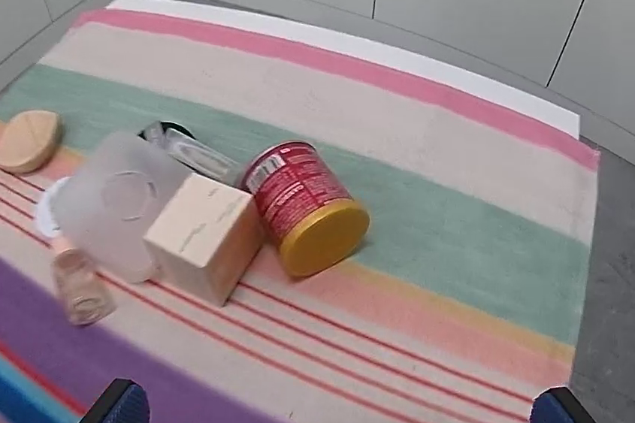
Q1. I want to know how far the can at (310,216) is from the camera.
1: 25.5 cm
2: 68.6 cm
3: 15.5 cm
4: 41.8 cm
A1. 1

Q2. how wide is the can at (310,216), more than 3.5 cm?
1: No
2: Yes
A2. 2

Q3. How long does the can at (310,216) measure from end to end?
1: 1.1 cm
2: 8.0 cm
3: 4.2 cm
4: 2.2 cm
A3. 2

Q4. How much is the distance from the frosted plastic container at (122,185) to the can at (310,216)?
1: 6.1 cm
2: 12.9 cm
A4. 2

